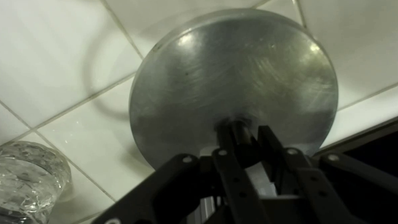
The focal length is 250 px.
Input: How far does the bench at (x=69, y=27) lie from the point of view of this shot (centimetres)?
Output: About 16.2 cm from the camera.
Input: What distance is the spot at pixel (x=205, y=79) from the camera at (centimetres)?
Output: Around 15.6 cm.
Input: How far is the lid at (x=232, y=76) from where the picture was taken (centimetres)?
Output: The lid at (x=232, y=76) sits about 15.6 cm away.
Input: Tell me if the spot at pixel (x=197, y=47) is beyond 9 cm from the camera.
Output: yes
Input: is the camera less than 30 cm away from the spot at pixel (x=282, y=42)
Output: yes
